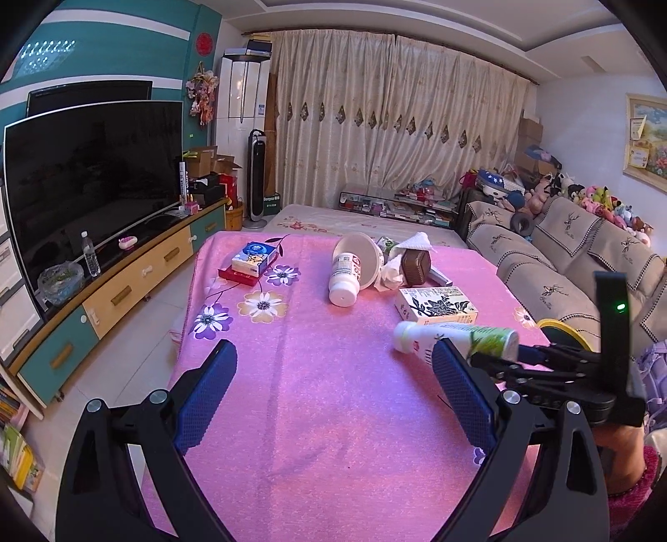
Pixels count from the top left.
Looking at this photo, what's the depth of the surface at <376, 68> (cm)? Roughly 206.1 cm.
Now find how far the surface at <441, 203> is from the surface at <351, 257>. Report lengths in cm. Around 252.4 cm, point to point.
I want to know how far the surface at <351, 257> is from the camera. Report lengths in cm. The depth is 40.3 cm.
From the viewpoint of this shot, is the surface at <396, 278> under 20 cm away? (Y/N) N
So which is further, the surface at <332, 287> or the surface at <441, 203>? The surface at <441, 203>.
